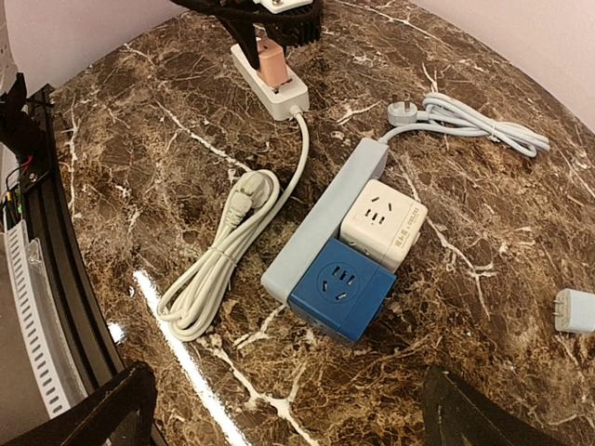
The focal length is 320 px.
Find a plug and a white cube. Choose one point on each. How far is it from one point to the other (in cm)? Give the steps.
Plug: pixel (402, 114), depth ≈ 33.8 cm
White cube: pixel (383, 223), depth ≈ 24.3 cm
Difference in the image plane ≈ 13.8 cm
Depth difference = 33.8 - 24.3 = 9.5 cm
Total distance = √(difference in the image plane² + depth difference²) = √(13.8² + 9.5²) = 16.8 cm
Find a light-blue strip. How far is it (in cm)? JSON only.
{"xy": [325, 218], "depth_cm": 25.7}
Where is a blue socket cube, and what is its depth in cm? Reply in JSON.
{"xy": [342, 288], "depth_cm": 22.2}
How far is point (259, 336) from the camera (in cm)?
27.0
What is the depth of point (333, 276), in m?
0.226
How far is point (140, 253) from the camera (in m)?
0.316
